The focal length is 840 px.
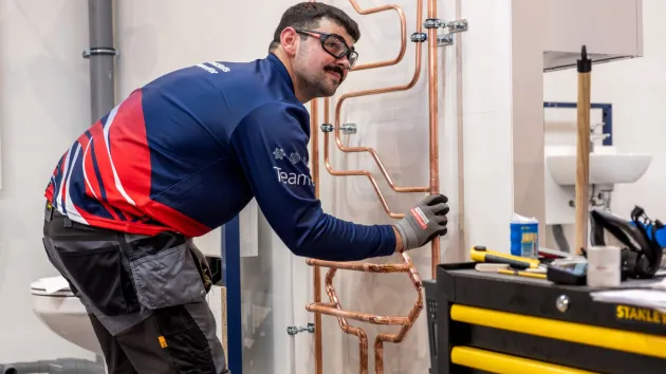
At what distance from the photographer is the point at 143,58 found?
4.43 meters

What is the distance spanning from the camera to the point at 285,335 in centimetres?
348

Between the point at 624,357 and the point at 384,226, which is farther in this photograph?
the point at 384,226

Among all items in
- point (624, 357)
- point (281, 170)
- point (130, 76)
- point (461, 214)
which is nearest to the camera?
point (624, 357)

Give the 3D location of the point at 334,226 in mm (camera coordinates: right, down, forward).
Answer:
(4, 98, 2076)

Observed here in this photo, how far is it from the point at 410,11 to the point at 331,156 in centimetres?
68

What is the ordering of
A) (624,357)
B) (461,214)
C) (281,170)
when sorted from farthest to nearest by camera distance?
1. (461,214)
2. (281,170)
3. (624,357)

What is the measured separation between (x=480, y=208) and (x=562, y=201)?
1.38ft

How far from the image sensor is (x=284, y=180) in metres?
2.02

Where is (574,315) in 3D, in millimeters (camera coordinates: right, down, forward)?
(400, 213, 1393)

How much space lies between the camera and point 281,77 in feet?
7.24

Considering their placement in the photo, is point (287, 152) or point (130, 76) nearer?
point (287, 152)

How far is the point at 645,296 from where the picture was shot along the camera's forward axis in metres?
1.27

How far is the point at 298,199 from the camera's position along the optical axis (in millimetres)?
2027

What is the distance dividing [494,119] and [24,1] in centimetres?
299

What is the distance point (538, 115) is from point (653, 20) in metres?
1.20

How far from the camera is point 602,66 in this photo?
10.7 feet

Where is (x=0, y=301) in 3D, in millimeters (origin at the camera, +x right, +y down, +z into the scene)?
(-1729, 596, 4371)

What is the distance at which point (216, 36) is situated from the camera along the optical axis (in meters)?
3.79

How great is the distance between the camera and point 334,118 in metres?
3.13

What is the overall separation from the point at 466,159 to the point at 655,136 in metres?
1.25

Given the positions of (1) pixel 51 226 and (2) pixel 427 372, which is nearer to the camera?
(1) pixel 51 226

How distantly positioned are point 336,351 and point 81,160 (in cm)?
144
